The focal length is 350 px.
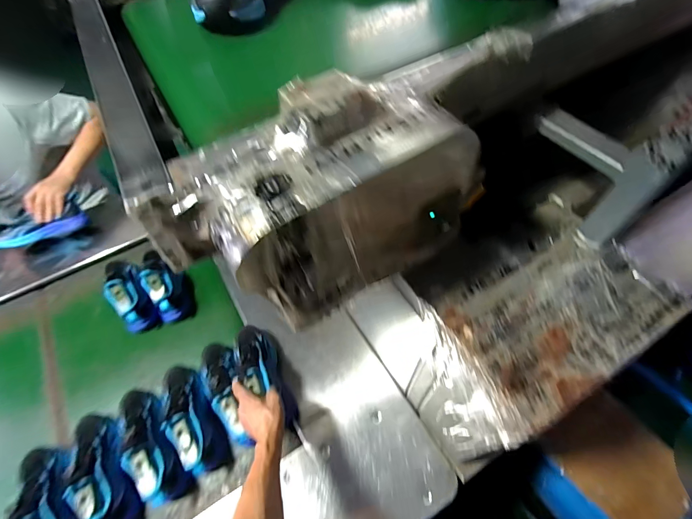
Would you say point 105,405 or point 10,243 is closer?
point 105,405

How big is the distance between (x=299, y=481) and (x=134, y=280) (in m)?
0.688

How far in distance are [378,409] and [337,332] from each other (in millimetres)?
210

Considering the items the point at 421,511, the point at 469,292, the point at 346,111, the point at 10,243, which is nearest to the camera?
the point at 346,111

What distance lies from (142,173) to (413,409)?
721mm

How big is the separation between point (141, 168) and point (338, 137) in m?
0.178

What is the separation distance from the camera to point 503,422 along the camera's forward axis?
0.426 m

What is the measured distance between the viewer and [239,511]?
453 millimetres

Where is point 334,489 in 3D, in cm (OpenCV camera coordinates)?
(-2.3, 48.1, 72.9)

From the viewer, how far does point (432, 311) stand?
479 millimetres

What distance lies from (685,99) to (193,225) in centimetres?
49.9

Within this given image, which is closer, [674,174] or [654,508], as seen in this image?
[674,174]

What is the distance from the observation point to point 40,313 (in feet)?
3.378

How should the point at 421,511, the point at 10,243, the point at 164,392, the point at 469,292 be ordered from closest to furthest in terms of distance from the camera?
1. the point at 469,292
2. the point at 421,511
3. the point at 164,392
4. the point at 10,243

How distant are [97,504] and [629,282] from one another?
0.990 metres

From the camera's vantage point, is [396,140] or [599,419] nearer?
[396,140]

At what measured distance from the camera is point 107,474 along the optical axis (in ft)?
2.334

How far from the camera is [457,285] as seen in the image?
49.5 centimetres

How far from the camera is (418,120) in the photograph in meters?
0.338

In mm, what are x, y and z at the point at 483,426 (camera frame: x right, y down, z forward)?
(192, 232, 487)

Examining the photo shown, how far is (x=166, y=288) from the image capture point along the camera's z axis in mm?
935

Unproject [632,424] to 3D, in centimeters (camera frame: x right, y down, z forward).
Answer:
(76.1, 44.0, 92.9)

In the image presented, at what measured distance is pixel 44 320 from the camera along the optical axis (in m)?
1.011
